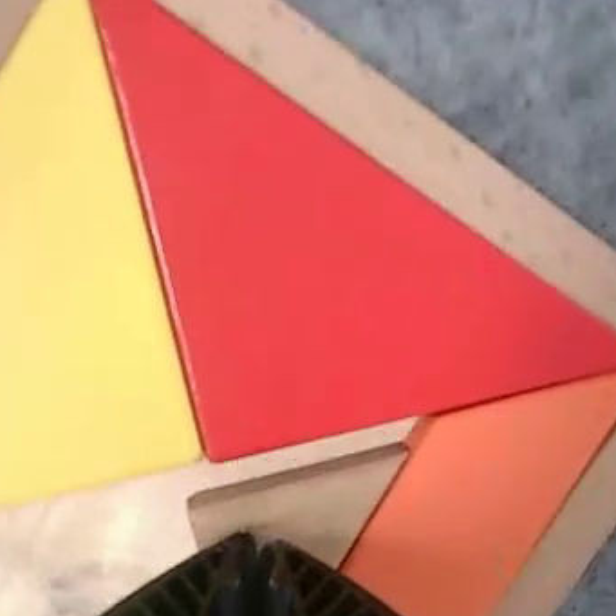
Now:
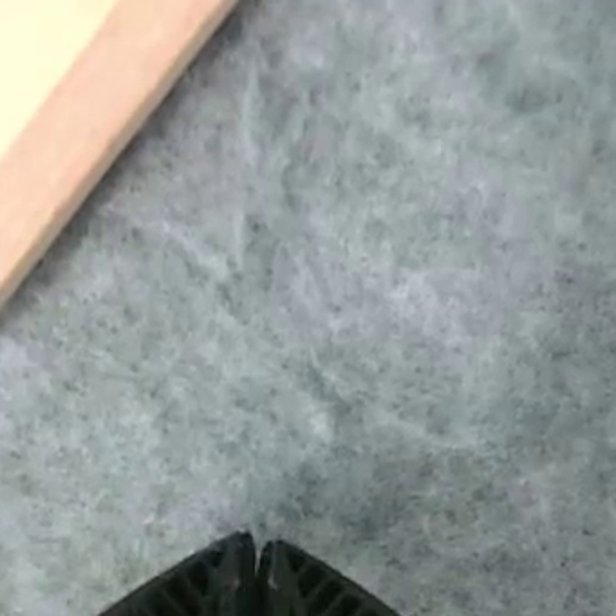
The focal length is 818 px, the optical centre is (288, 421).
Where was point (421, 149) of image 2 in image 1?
out of view
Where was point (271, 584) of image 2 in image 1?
on the gripper
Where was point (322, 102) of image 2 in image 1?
out of view
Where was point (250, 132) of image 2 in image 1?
out of view
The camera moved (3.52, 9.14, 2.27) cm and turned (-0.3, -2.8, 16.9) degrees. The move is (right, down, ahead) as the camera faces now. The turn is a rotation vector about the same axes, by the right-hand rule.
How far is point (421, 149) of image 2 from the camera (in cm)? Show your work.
Match in image 1: out of view, so can't triangulate
Estimated depth ≈ 12.7 cm
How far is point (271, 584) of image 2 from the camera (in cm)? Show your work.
Match in image 1: it moves with the camera, so can't triangulate
Estimated depth ≈ 11.5 cm
